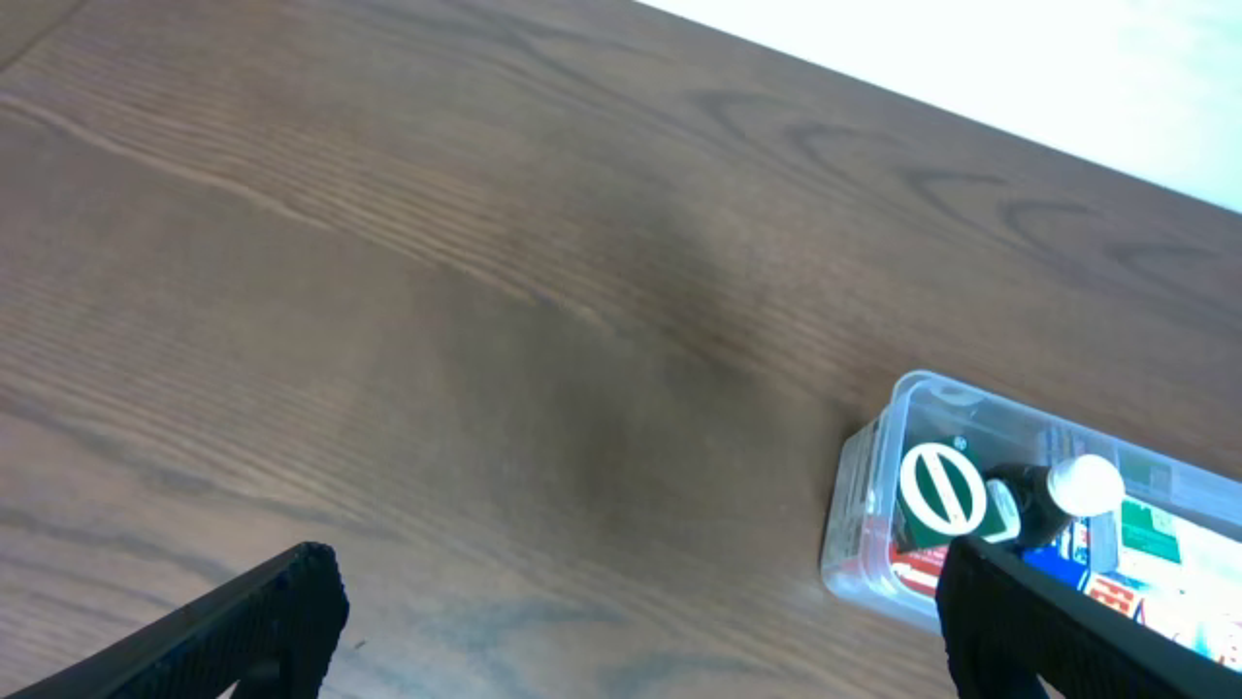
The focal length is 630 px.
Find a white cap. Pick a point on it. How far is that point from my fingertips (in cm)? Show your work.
Where the fingertips would meet: pixel (618, 573), depth ~ 9.5 cm
White cap: pixel (1083, 478), depth ~ 33.3 cm
Forward = object depth - fingertip depth = 33.3 - 9.5 = 23.8 cm
Right of the fingertips ~ 24.6 cm
Down from the fingertips ~ 3.5 cm
Total distance = sqrt(forward**2 + right**2 + down**2) = sqrt(23.8**2 + 24.6**2 + 3.5**2) = 34.4 cm
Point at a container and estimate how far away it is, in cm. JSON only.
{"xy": [942, 410], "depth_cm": 37.8}
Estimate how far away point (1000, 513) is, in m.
0.377
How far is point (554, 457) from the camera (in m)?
0.415
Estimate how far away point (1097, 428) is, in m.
0.478
